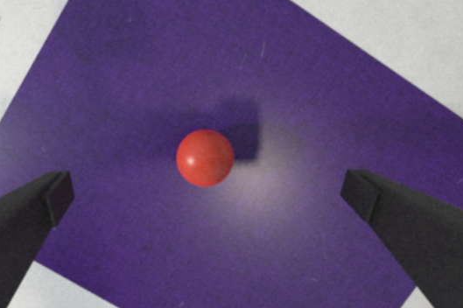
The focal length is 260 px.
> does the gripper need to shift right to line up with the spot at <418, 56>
yes
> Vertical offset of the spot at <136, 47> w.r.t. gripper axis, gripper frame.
up: 4.5cm
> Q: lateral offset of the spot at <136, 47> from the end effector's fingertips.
left: 4.3cm
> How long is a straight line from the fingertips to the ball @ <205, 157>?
about 4.8cm
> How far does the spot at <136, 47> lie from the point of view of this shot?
about 18.0cm
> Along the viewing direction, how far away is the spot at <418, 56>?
about 18.5cm
